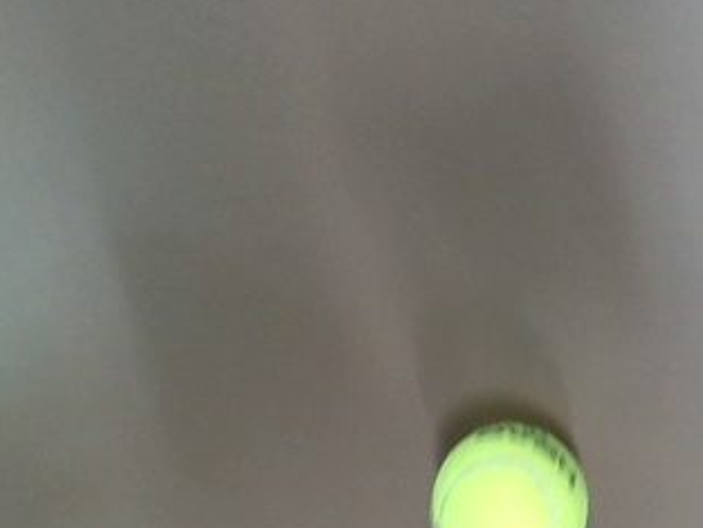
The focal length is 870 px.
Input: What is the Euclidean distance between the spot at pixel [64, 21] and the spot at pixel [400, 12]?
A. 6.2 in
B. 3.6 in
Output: A.
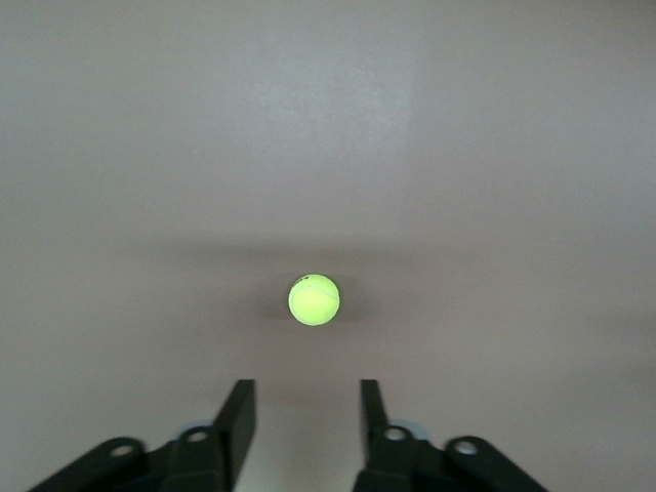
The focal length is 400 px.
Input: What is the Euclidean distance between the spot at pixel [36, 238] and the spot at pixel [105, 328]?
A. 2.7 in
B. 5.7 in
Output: B.
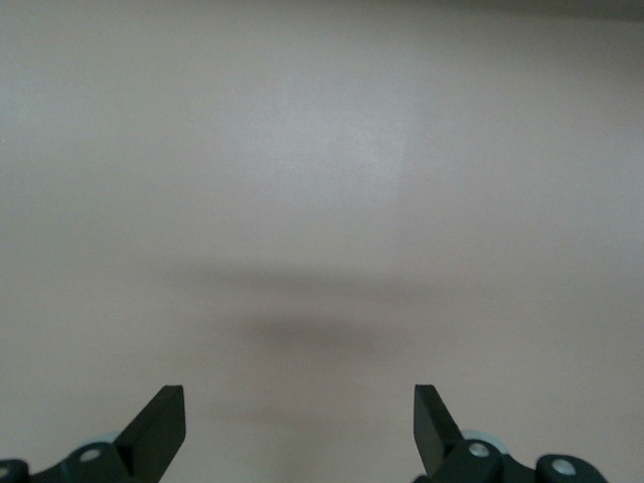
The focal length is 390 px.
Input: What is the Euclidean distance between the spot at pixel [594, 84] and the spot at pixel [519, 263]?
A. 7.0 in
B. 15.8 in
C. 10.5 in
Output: C.
